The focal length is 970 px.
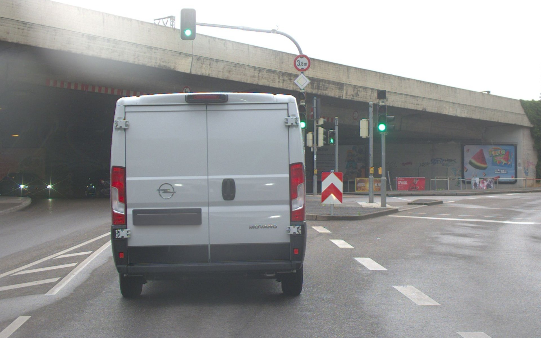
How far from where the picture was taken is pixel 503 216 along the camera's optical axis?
25.2m

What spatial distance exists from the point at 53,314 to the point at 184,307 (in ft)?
4.35

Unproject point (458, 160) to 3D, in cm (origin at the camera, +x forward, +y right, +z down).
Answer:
(6787, 1336, -38)

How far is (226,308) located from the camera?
9.85 m

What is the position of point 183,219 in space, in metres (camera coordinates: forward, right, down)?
(9.73, -0.86, 0.54)

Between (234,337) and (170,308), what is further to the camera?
(170,308)

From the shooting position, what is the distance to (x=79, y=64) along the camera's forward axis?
38596 millimetres

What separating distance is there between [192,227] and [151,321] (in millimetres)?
1046

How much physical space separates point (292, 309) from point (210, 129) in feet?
6.47

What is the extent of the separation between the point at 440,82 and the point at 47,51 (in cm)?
2782

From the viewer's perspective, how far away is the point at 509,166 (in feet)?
222

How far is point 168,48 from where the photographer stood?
128 ft

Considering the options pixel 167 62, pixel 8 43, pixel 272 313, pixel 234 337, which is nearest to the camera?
pixel 234 337

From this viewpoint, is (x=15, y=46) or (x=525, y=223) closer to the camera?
(x=525, y=223)

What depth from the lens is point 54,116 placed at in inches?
2245

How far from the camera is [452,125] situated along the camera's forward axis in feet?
208

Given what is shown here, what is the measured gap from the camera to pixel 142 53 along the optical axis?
38.1 metres

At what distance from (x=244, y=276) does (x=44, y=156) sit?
62012 mm

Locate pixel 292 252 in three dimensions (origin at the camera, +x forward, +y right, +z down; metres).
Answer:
(9.73, 0.24, 0.87)

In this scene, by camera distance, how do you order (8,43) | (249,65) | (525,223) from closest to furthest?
(525,223)
(8,43)
(249,65)

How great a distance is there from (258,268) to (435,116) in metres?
52.4

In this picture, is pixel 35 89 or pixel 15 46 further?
pixel 35 89

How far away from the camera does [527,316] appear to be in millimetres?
9523
